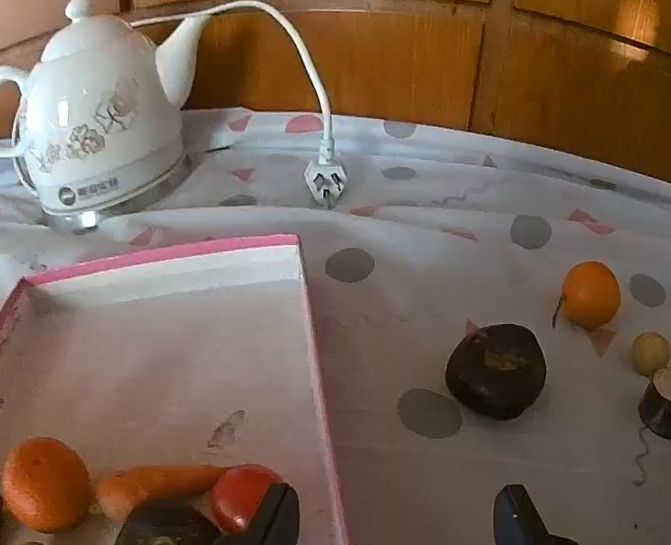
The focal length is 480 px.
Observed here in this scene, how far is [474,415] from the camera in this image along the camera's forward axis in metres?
0.207

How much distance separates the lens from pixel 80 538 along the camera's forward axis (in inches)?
6.01

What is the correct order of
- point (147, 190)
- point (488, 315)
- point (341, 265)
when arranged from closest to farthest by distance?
1. point (488, 315)
2. point (341, 265)
3. point (147, 190)

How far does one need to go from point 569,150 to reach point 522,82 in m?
0.088

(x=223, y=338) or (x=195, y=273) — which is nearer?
(x=223, y=338)

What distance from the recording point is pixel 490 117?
0.453 m

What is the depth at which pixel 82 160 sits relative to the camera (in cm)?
33.8

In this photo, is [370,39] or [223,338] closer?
[223,338]

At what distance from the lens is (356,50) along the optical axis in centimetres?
43.7

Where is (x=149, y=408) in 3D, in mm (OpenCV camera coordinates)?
(-91, 61, 210)

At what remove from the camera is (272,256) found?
0.275m

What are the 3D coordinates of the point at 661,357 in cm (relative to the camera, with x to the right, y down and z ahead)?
(18.8, 4.2, 22.5)

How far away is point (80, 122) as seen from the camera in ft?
1.065

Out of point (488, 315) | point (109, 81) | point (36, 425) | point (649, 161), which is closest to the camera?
point (36, 425)

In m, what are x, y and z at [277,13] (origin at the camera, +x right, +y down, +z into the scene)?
(-0.054, -0.222, 0.359)

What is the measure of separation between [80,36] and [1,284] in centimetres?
20.5

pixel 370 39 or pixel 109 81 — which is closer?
pixel 109 81

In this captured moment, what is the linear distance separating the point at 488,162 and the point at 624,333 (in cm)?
23.7

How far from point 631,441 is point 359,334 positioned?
155 mm

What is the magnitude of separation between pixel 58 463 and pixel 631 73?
21.13 inches

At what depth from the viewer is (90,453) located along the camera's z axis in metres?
0.189

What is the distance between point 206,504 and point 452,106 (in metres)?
0.420

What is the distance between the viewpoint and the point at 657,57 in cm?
36.3
